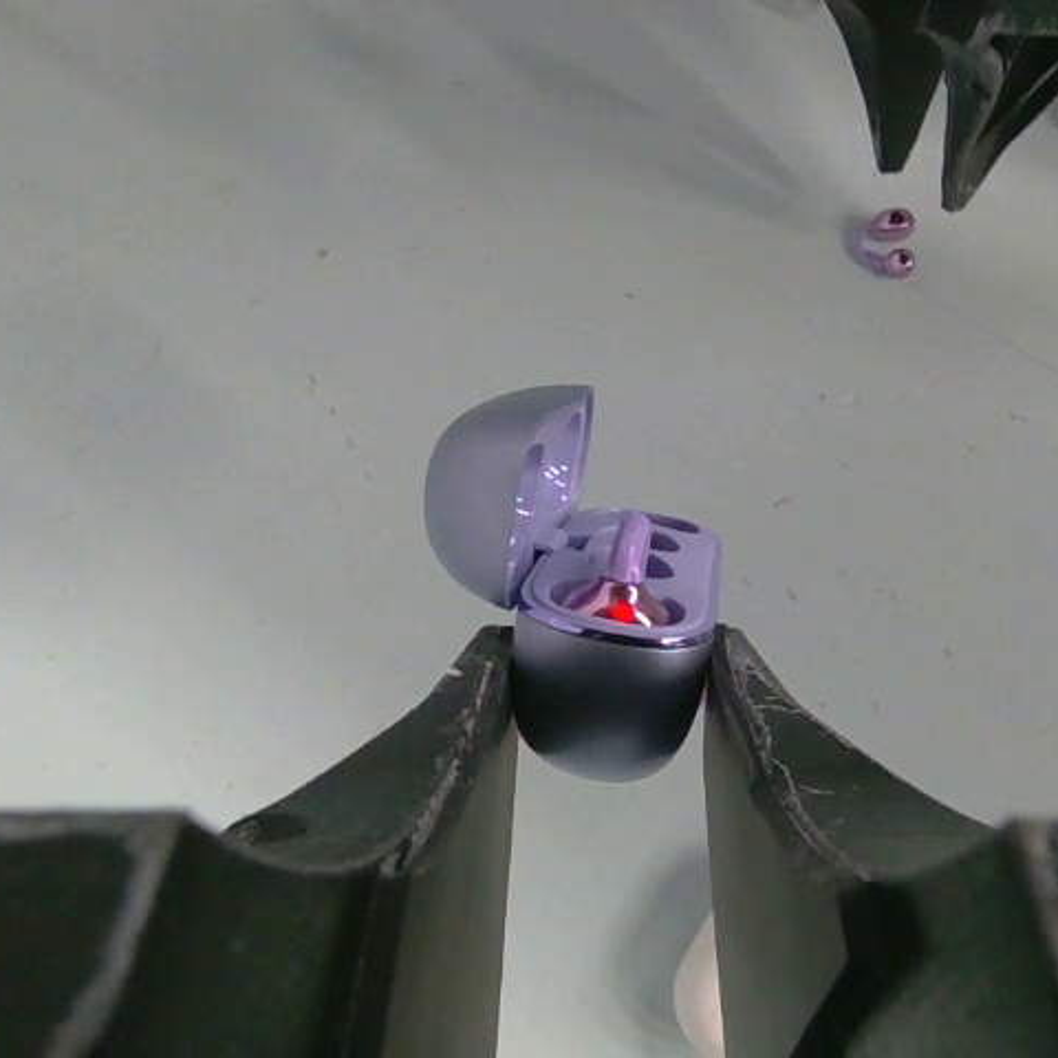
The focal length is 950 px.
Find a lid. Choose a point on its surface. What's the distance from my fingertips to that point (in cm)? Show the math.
Where the fingertips would meet: at (620, 652), depth ~ 14.9 cm
Lid: at (503, 479), depth ~ 12.6 cm
Ahead = object depth - fingertip depth = 12.6 - 14.9 = -2.3 cm
Right of the fingertips ~ -1.5 cm
Down from the fingertips ~ -2.6 cm
Distance = sqrt(ahead**2 + right**2 + down**2) = sqrt((-2.3)**2 + (-1.5)**2 + (-2.6)**2) = 3.8 cm
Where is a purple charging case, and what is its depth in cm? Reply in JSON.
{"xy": [607, 677], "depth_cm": 11.9}
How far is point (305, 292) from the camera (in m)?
0.381
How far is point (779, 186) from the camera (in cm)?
42.0
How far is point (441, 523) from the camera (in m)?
0.130
